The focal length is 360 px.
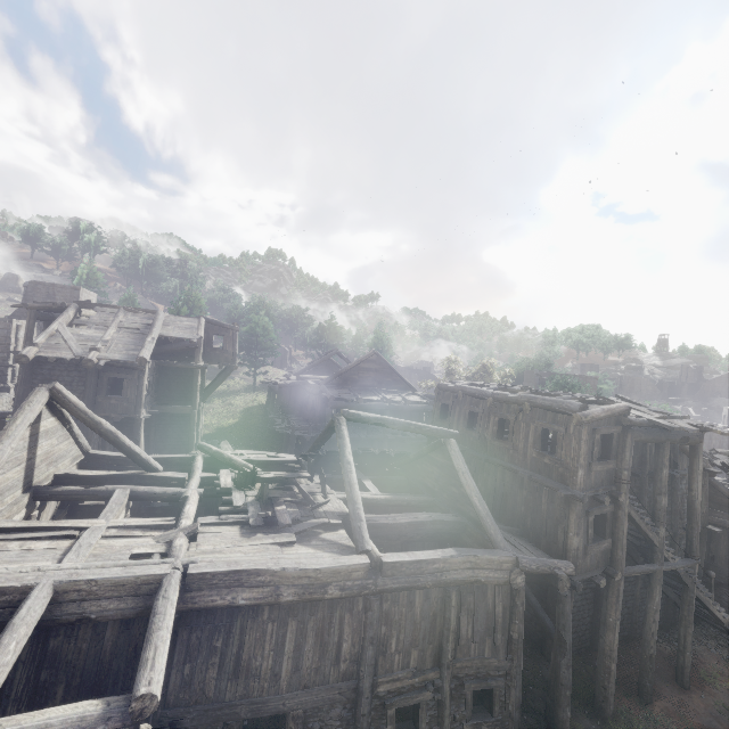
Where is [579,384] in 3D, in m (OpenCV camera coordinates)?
(19.46, 1.81, 33.03)

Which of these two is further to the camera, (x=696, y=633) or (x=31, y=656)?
(x=696, y=633)

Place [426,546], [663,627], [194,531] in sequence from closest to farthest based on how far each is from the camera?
[194,531] < [426,546] < [663,627]

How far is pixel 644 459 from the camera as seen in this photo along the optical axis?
55.2ft

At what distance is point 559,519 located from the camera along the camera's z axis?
41.9ft

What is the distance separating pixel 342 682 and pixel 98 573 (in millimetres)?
6324

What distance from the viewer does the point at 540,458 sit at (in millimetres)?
13750

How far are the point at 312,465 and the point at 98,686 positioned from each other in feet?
26.4

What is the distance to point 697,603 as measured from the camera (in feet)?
53.9

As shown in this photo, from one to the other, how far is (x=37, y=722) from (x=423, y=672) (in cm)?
846

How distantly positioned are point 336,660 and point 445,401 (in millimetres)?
13028

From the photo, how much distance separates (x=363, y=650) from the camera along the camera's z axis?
923 cm

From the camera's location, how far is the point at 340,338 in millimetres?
55438

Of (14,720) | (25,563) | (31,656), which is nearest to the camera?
(14,720)

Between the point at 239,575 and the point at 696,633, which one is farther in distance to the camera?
the point at 696,633

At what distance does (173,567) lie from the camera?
799 cm

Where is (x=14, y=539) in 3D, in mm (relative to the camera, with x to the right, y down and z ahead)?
(-8281, 4134, 8617)

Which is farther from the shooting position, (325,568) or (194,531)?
(194,531)

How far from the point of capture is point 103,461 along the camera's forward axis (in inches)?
589

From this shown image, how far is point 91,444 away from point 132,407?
2.56 metres

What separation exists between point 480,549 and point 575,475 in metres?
4.42

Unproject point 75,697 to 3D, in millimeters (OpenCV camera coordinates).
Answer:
(-5734, 6616, 7238)

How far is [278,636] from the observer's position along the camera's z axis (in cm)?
863
